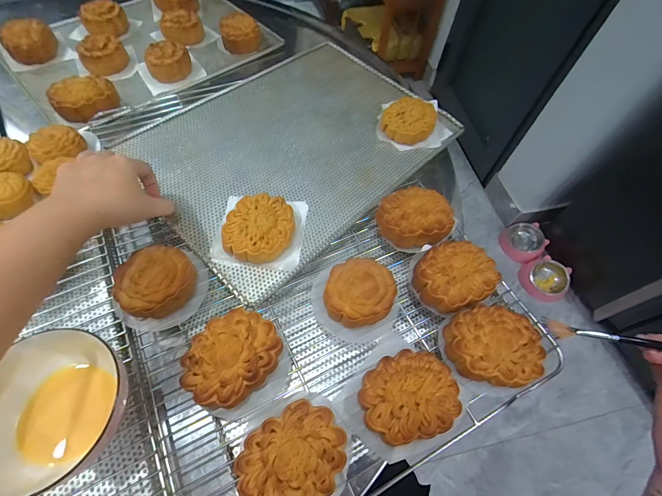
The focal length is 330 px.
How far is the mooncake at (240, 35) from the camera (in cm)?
64.1
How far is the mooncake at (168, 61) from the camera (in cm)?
57.6
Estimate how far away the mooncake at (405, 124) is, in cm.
49.8
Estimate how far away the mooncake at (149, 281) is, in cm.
34.0
